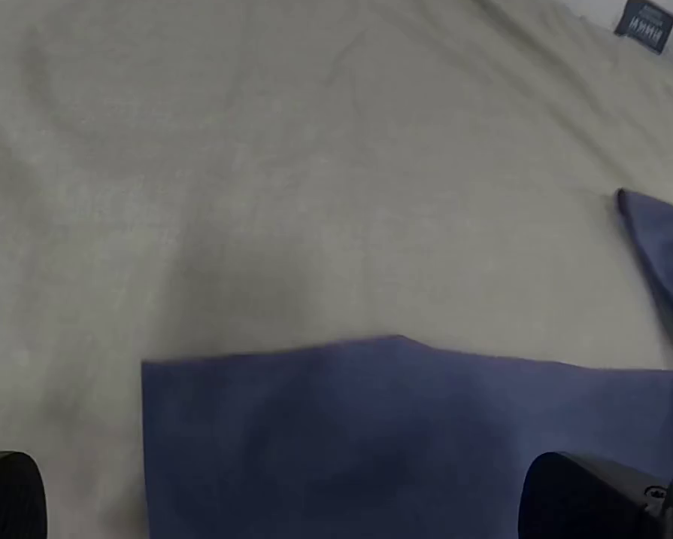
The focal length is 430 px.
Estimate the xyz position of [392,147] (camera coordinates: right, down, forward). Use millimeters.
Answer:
(31, -65, 225)

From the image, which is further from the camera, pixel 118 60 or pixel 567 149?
pixel 567 149

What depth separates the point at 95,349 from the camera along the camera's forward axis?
124mm

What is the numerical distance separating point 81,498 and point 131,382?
0.04m

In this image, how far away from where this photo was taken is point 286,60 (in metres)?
0.27

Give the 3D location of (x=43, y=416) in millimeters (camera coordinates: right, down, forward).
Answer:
(-88, 47, 106)

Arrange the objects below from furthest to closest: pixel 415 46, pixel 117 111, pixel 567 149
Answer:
pixel 415 46
pixel 567 149
pixel 117 111

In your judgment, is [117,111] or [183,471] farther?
[117,111]

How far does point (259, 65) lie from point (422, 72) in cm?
12.2

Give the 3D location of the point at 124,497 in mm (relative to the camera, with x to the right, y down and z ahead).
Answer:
(-57, 66, 100)

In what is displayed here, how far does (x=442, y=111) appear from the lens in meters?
0.26

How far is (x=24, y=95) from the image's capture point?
19.1cm

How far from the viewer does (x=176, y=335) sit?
13.4cm

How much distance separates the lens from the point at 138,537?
0.312 ft

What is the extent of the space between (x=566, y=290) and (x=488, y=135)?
0.385 feet

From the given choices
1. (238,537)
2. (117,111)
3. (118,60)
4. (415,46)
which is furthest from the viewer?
(415,46)

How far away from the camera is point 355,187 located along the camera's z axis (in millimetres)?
198

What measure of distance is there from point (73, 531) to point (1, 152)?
0.18 metres

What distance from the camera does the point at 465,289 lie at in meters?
0.18

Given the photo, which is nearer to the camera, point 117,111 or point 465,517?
point 465,517

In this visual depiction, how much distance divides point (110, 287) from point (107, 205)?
1.67 inches

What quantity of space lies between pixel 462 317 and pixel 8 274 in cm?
17.7

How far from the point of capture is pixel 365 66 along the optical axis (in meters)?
0.28
